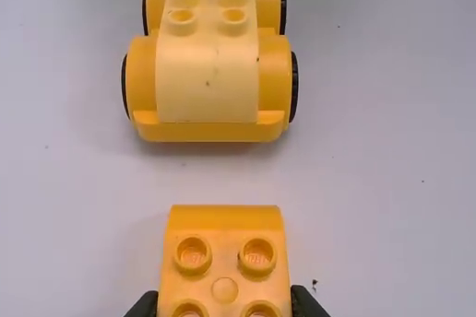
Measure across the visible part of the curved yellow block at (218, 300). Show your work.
Physical size ≈ 3.1 cm
Edges: (158, 300), (291, 300)
Size in the image = 291 - 158 = 133 px
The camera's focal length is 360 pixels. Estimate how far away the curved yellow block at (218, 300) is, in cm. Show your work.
Distance from the camera = focal length * physical size / size in the image = 360 * 3.1 / 133 = 8.4 cm
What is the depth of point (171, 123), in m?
0.12
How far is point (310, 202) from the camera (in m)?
0.12
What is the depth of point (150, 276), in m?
0.11
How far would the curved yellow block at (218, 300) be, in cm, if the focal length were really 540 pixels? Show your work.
Distance from the camera = focal length * physical size / size in the image = 540 * 3.1 / 133 = 12.6 cm
